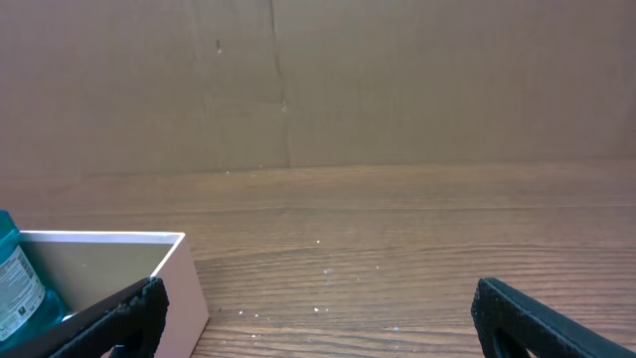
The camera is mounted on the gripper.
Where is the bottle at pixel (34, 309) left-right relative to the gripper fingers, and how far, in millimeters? I'd say 252 mm left.
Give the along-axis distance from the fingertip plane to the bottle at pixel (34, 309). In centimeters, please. Approximately 13.8 cm.
